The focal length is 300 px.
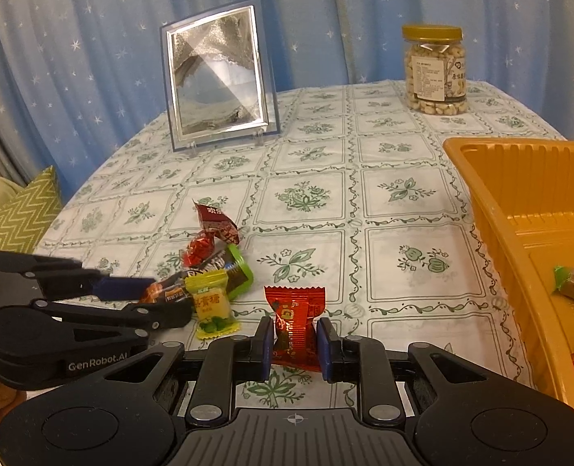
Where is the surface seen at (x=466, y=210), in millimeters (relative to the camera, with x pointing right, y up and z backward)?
(154, 21, -230)

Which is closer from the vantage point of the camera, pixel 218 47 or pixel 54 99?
pixel 218 47

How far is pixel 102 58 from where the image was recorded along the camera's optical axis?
2.104 feet

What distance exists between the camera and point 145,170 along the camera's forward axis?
1.442 ft

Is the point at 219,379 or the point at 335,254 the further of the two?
the point at 335,254

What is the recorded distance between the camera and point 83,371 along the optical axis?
10.3cm

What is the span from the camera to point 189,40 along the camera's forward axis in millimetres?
376

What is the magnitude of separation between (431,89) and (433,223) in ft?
0.861

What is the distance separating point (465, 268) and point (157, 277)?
248 millimetres

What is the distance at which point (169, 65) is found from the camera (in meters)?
0.394

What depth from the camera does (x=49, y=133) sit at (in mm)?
818

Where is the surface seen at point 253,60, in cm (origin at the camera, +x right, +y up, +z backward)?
(-4.7, 23.7, -37.2)

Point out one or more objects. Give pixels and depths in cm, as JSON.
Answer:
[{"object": "red candy packet", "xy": [294, 322], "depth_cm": 13.5}, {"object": "tabletop", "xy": [410, 198], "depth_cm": 25.8}]

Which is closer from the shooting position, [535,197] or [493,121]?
[535,197]

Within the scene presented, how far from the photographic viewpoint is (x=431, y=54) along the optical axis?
1.127 ft

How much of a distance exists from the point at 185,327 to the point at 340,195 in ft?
0.581

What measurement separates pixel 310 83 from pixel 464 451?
0.695 m

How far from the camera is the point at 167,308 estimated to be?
0.606 feet
